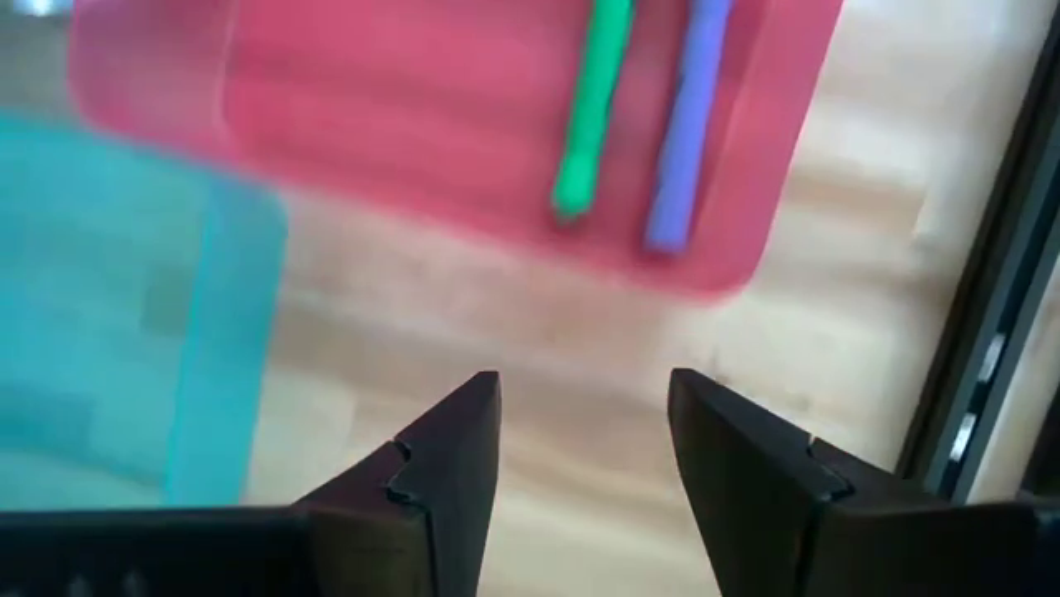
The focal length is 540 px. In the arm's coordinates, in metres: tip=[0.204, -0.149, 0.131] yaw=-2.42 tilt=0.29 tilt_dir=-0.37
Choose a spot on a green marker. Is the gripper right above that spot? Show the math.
Green marker: pixel (605, 73)
Going straight down, the gripper lands at: (604, 306)
Error right in the picture ≈ -0.001 m
Error up in the picture ≈ 0.101 m
Picture right, in the arm's axes = (cos(yaw), sin(yaw)) = (cos(-2.42), sin(-2.42)) = (-0.751, -0.661)
Picture up, in the arm's axes = (-sin(yaw), cos(yaw)) = (0.661, -0.751)
Move = error right · picture right + error up · picture up = -0.001 · (-0.751, -0.661) + 0.101 · (0.661, -0.751) = (0.068, -0.075) m
Goal = tip + move = (0.204, -0.149) + (0.068, -0.075) = (0.272, -0.224) m
Distance to move = √(0.068² + (-0.075)²) = 0.101 m
Lined up (within 0.02 m)? 0.101 ≥ 0.02, so no
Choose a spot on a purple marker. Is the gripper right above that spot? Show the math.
Purple marker: pixel (704, 38)
Going straight down, the gripper lands at: (604, 306)
Error right in the picture ≈ 0.039 m
Error up in the picture ≈ 0.112 m
Picture right, in the arm's axes = (cos(yaw), sin(yaw)) = (cos(-2.42), sin(-2.42)) = (-0.751, -0.661)
Picture up, in the arm's axes = (-sin(yaw), cos(yaw)) = (0.661, -0.751)
Move = error right · picture right + error up · picture up = 0.039 · (-0.751, -0.661) + 0.112 · (0.661, -0.751) = (0.045, -0.110) m
Goal = tip + move = (0.204, -0.149) + (0.045, -0.110) = (0.249, -0.259) m
Distance to move = √(0.045² + (-0.110)²) = 0.119 m
Lined up (within 0.02 m)? 0.119 ≥ 0.02, so no
